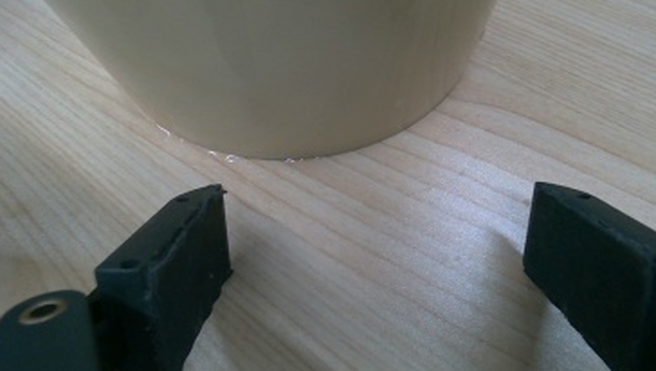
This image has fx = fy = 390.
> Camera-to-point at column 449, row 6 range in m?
about 0.084 m
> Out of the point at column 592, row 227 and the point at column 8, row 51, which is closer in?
the point at column 592, row 227
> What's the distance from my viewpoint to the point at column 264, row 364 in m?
about 0.093 m
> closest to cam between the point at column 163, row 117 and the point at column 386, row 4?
the point at column 386, row 4
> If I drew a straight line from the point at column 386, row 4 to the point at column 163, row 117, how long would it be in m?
about 0.075 m
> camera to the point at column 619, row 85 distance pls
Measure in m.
about 0.128 m
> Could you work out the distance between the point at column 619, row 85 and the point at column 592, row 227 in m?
about 0.090 m
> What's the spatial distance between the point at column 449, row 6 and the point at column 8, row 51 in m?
about 0.156 m
